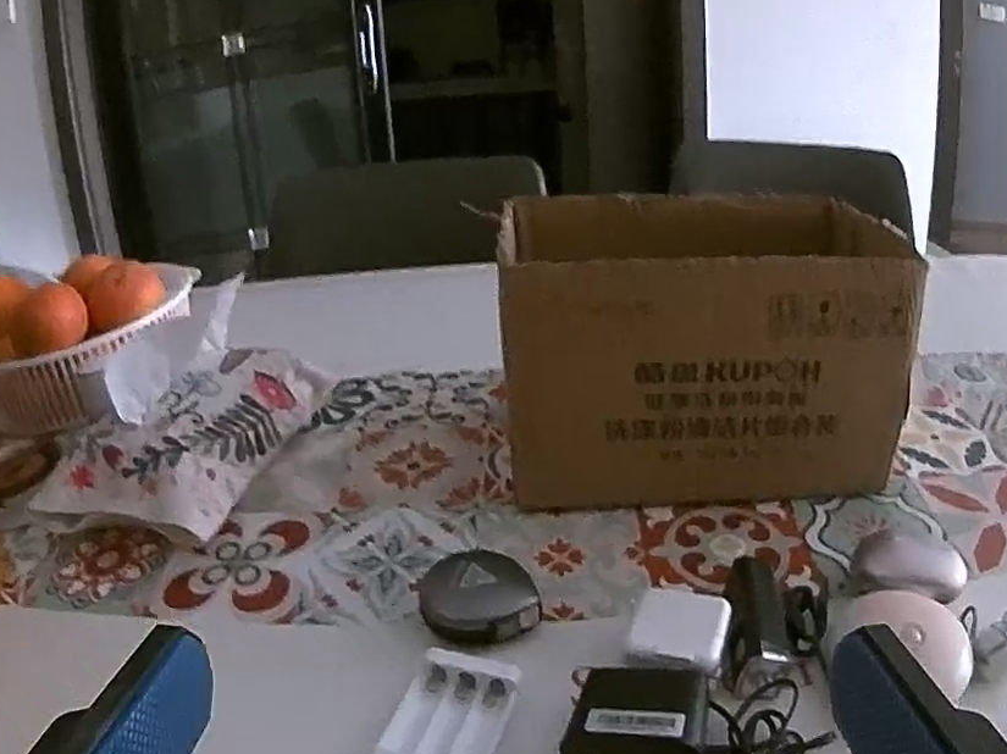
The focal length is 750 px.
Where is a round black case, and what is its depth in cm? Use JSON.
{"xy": [479, 591], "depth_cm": 34.1}
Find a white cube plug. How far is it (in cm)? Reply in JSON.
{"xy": [676, 631], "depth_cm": 30.7}
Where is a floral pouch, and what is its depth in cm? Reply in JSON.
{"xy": [188, 443], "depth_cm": 41.8}
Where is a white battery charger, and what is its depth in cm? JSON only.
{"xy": [442, 724], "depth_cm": 29.7}
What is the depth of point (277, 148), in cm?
168.4
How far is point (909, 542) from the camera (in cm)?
34.6
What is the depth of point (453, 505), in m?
0.448
